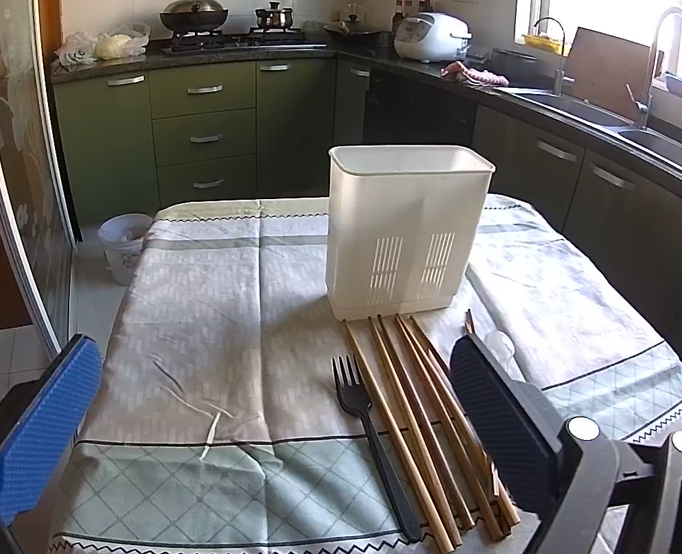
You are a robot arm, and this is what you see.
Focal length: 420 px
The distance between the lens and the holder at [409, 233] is 365 millimetres.
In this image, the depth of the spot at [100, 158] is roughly 1504 millimetres.
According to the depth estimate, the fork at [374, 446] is 300 millimetres from the camera.
